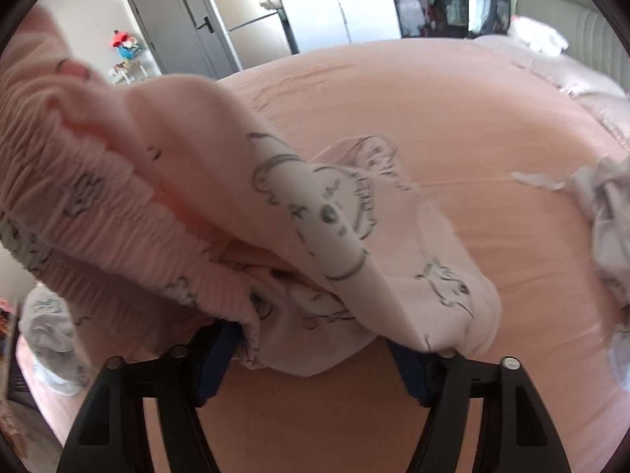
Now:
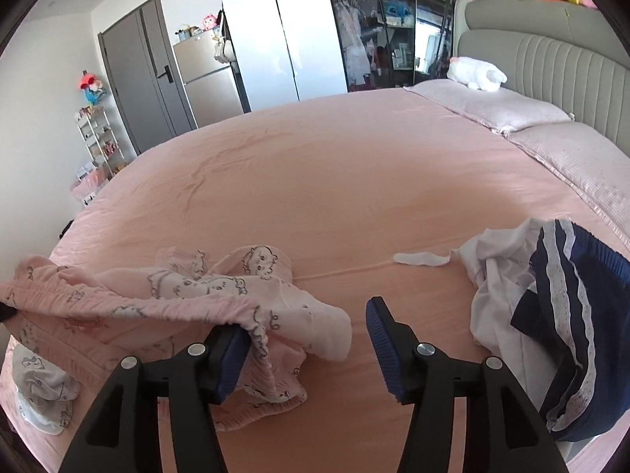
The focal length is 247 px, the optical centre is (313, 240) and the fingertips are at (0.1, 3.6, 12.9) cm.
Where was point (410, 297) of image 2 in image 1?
[537, 216]
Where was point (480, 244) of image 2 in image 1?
[600, 168]
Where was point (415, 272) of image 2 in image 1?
[533, 192]
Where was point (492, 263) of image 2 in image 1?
[612, 187]
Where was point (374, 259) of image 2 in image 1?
[489, 174]
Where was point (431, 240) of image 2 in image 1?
[540, 165]
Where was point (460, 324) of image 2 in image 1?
[583, 251]
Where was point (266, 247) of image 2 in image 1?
[381, 138]
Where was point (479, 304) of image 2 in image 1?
[600, 230]
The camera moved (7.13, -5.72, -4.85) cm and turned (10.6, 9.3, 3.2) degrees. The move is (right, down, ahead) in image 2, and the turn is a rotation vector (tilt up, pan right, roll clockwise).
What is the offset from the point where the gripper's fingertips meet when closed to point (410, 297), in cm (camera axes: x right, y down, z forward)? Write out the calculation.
In image 1: (537, 216)
Lens distortion: too large to triangulate
Estimated depth ≈ 22.7 cm
Right of the camera ≈ 9.5 cm
Down from the camera ≈ 5.7 cm
From the fingertips = (right, down, depth) − fingertips = (9.5, 5.7, 22.7) − (0.1, 3.6, 12.9) = (9.4, 2.1, 9.8) cm
Between the fingers? no
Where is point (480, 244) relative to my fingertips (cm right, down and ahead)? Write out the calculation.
In image 1: (600, 168)
Lens distortion: too large to triangulate
Estimated depth ≈ 18.3 cm
Right of the camera ≈ 14.8 cm
Down from the camera ≈ 0.3 cm
From the fingertips = (right, down, depth) − fingertips = (14.8, 0.3, 18.3) − (0.1, 3.6, 12.9) = (14.7, -3.3, 5.4) cm
Between the fingers? no
